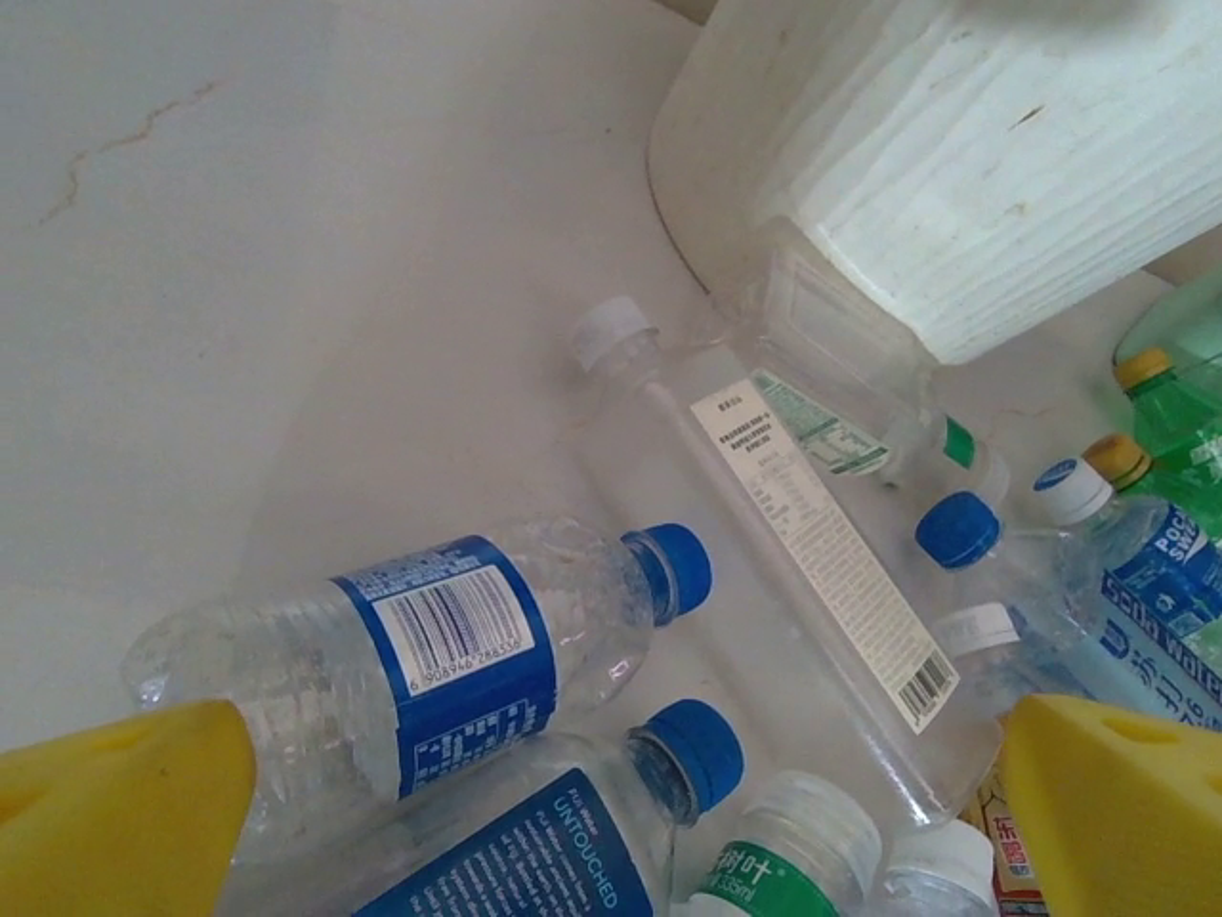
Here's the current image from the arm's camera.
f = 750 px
Measured across, the blue cap at (957, 533) comes to 31 millimeters.
When the blue-labelled bottle at (1020, 635) and the frosted bottle at (833, 673) are compared by distance to the camera, the closer is the frosted bottle.
For the blue cap at (957, 533) versus the blue-capped bottle at (375, 679), the deeper object is the blue cap.
